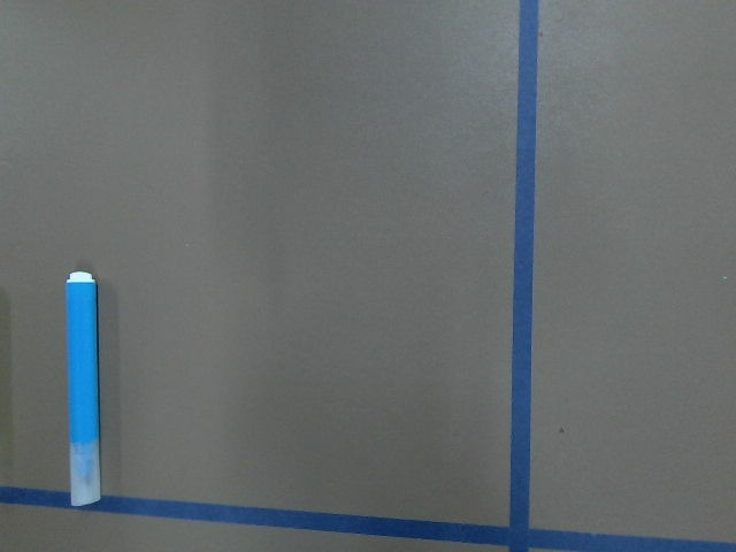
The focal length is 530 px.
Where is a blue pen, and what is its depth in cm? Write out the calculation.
Position in the image: (81, 284)
Edge pixels: (80, 271), (85, 504)
Apparent span = sqrt((85 - 80)^2 + (504 - 271)^2) = 233 px
Actual span ≈ 13.4 cm
Depth = focal length * actual span / apparent span = 530 * 13.4 / 233 = 30.5 cm
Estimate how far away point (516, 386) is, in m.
0.284
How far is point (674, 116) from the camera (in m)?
0.279
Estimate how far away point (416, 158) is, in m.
0.297
